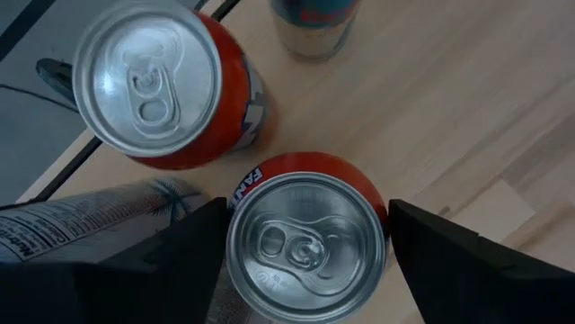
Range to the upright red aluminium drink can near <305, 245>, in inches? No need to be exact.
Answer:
3 inches.
